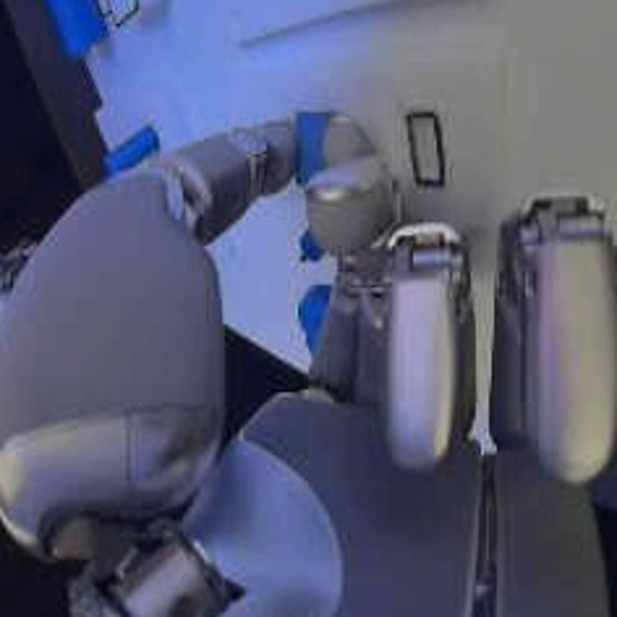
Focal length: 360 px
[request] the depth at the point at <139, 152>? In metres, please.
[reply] About 0.212 metres
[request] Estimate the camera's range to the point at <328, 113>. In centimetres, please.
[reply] About 12.7 centimetres
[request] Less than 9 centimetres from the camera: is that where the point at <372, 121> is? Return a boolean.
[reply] False
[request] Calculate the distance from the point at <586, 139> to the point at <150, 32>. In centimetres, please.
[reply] About 22.2 centimetres
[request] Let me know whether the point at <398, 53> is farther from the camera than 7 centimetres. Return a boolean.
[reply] True
